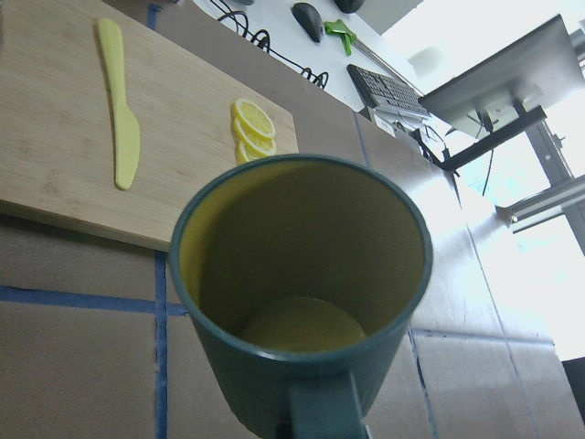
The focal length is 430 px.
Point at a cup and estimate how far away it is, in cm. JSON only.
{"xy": [305, 345], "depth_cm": 18.2}
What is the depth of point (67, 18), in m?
0.362
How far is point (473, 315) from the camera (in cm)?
80.3
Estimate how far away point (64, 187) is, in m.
0.298
